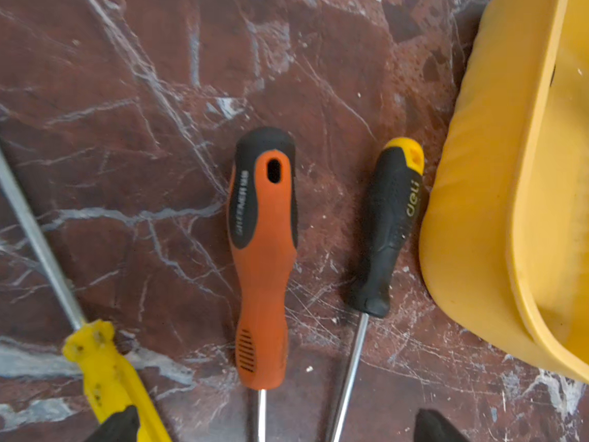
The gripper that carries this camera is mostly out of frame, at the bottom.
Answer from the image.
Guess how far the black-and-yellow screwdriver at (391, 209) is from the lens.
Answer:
16.7 cm
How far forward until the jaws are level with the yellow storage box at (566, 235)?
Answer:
16.2 cm
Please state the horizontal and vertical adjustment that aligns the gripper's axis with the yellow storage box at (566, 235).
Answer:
Right: 21.3 cm, down: 2.8 cm
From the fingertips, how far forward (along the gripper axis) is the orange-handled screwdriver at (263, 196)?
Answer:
6.5 cm
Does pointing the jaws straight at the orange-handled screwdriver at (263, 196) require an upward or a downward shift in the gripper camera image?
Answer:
Up
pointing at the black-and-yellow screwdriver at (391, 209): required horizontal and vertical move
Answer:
Right: 5.6 cm, up: 2.1 cm
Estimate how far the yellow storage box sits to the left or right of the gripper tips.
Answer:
Right: 21.3 cm
